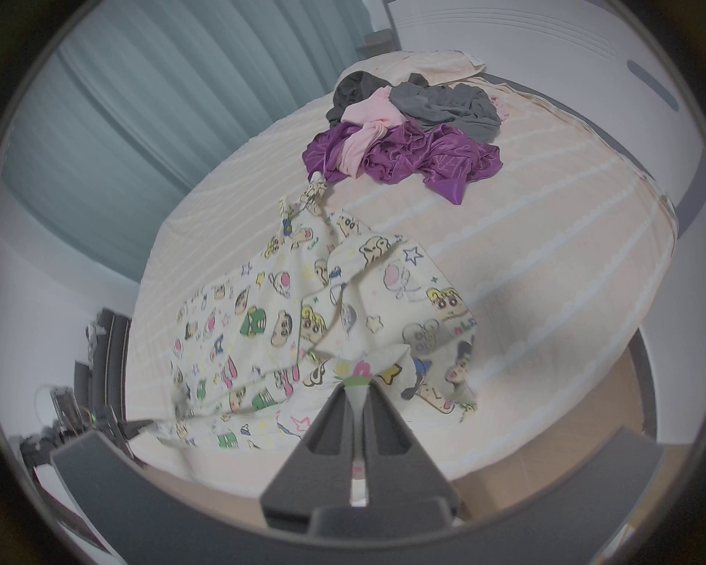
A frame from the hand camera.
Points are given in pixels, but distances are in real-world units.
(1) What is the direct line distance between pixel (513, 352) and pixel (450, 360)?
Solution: about 0.075 meters
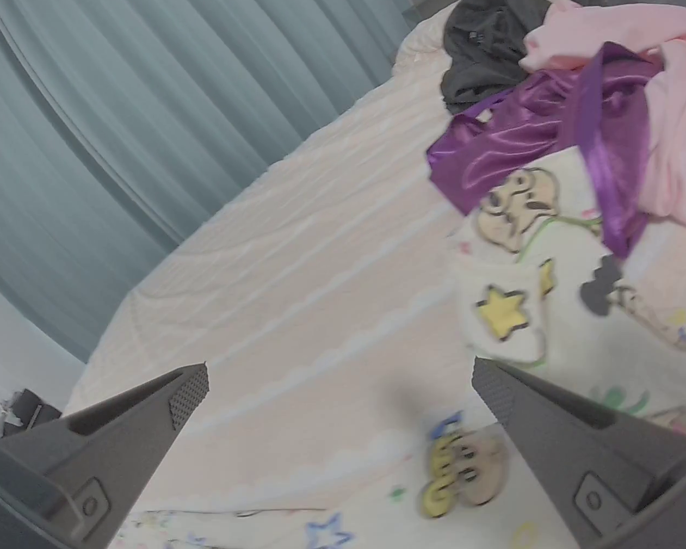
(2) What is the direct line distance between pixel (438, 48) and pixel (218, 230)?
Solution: about 0.814 meters
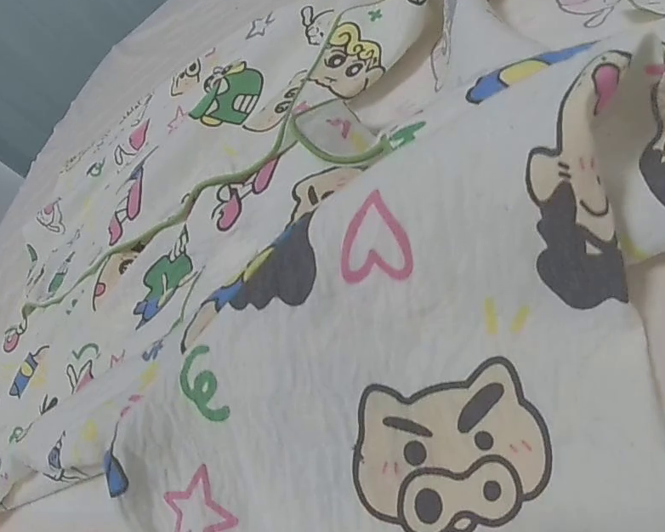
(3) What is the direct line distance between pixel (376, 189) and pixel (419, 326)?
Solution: about 0.038 meters
